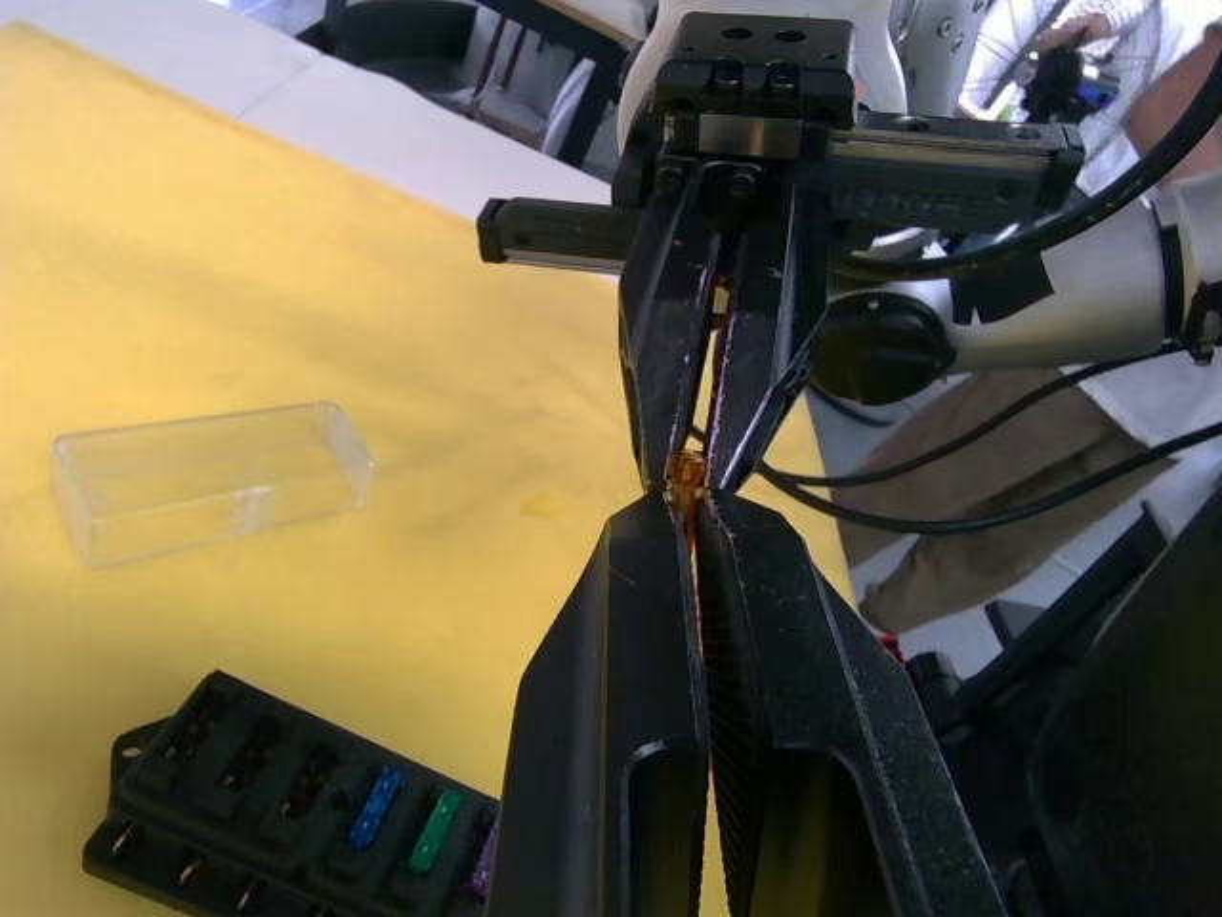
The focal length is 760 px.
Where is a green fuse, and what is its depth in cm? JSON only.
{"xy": [436, 831], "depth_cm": 18.2}
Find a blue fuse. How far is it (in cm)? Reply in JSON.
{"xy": [375, 809], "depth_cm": 18.1}
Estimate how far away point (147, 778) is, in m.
0.165
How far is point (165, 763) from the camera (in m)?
0.169
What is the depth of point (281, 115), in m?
0.506
